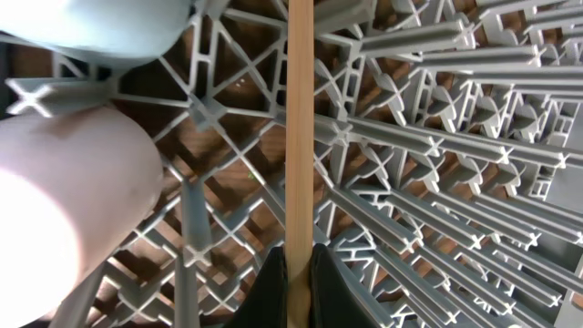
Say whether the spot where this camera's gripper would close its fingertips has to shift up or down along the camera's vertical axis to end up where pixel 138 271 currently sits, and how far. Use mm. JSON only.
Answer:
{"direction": "down", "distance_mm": 40}

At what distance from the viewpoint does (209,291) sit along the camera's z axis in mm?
201

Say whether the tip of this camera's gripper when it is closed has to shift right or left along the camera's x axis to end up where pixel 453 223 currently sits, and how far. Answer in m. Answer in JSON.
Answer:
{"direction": "right", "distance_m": 0.103}

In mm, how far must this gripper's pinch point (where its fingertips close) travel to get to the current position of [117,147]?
88

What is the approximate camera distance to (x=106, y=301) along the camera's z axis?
198 millimetres

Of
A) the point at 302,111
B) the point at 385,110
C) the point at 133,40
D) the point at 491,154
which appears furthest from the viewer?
the point at 385,110

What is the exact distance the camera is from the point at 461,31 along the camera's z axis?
0.127 m

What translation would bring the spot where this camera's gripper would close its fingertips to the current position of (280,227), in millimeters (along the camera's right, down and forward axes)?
(-6, 15, 131)

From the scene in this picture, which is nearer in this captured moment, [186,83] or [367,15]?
[367,15]

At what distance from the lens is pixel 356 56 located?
192mm

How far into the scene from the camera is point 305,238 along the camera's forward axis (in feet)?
0.261

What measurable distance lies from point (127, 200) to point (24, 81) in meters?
0.053

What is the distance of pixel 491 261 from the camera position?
0.879 ft

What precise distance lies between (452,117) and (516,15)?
0.344 ft

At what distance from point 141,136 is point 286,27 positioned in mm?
103

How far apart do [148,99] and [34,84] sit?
0.079 metres

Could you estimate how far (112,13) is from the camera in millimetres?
99

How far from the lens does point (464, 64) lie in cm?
18.1

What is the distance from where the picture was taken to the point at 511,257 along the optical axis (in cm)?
30.1

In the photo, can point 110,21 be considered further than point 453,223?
No

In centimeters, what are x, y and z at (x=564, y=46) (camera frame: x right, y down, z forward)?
(24.4, -10.3, 26.0)

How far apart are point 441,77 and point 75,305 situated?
0.904 ft

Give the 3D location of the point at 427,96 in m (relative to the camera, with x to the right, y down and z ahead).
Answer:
(0.105, -0.050, 0.222)

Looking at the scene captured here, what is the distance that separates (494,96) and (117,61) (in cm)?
27.9

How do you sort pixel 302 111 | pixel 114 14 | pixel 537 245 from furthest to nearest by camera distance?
pixel 537 245, pixel 114 14, pixel 302 111

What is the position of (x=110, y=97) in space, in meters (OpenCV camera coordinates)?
(-0.096, -0.035, 0.158)

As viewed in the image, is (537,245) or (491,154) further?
(537,245)
